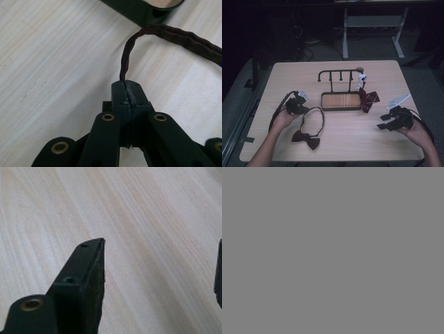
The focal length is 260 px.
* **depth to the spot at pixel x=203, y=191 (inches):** 7
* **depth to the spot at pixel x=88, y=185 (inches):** 8
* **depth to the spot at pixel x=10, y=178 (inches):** 8
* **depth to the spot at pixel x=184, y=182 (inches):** 7
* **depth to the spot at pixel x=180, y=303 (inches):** 6
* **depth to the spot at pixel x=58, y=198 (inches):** 8
